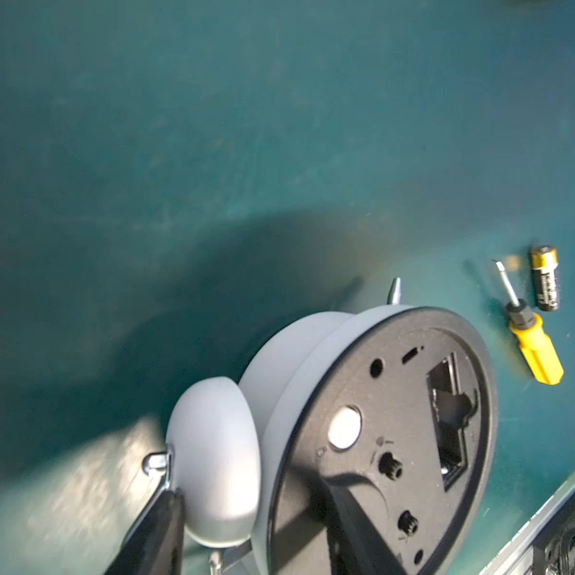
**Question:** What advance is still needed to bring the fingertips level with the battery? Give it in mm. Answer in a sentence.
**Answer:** The battery is 158 mm ahead.

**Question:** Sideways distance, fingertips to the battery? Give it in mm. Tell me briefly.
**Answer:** Looks like 211 mm right.

